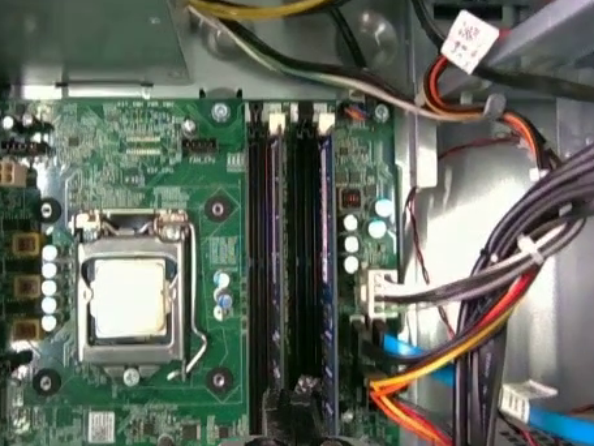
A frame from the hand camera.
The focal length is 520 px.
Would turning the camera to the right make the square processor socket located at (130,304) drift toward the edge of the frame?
Yes.
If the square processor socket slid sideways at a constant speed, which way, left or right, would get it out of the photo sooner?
Left.
